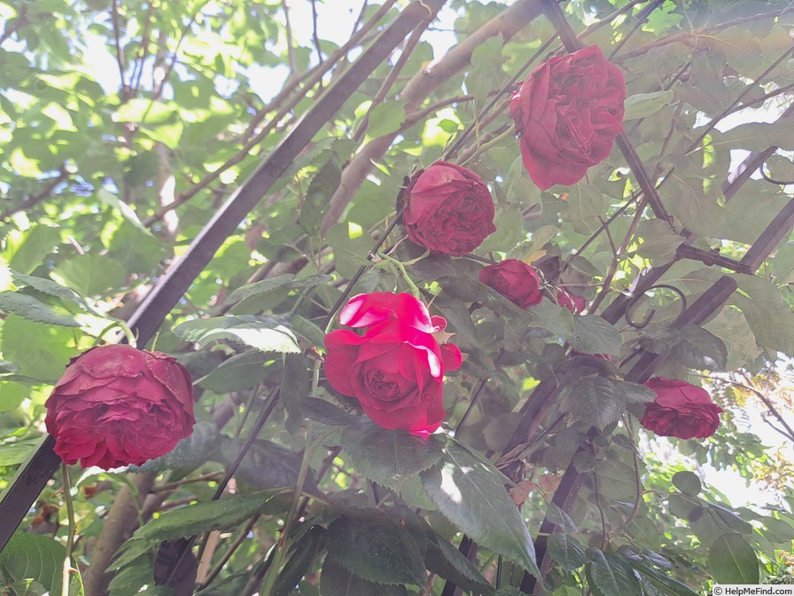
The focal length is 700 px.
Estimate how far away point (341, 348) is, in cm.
37.3
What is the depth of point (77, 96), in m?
0.717
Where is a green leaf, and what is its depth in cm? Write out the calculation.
Position in the image: (200, 519)
Endpoints: (122, 545), (276, 492)
Span in the image = √((276 - 122)² + (545 - 492)²) = 163 px
Real span ≈ 9.3 cm
Distance = focal length × real span / span in the image = 700 × 9.3 / 163 = 39.9 cm
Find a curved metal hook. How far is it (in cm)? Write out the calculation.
Position in the image: (652, 310)
Endpoints: (626, 317), (683, 293)
Span in the image = √((683 - 626)² + (317 - 293)²) = 62 px
Real span ≈ 4.7 cm
Distance = focal length × real span / span in the image = 700 × 4.7 / 62 = 53.1 cm
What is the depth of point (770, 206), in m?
0.506
